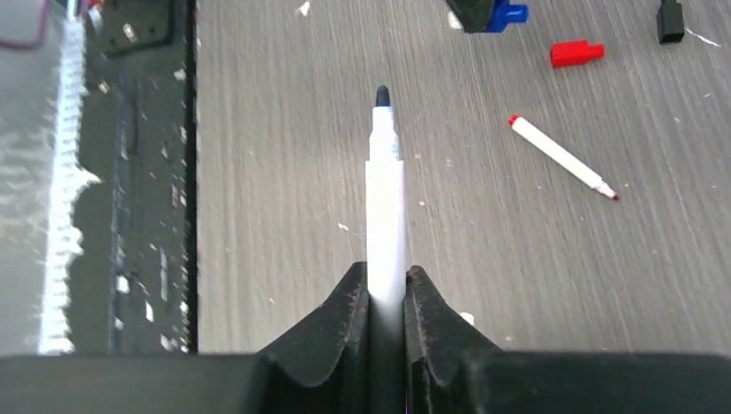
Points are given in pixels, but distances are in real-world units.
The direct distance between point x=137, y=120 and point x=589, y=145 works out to 356 mm.
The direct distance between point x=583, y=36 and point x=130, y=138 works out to 362 mm.
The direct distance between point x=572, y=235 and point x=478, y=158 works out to 79 mm.
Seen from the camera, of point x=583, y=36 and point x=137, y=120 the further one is point x=137, y=120.
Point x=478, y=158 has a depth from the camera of 328 mm.
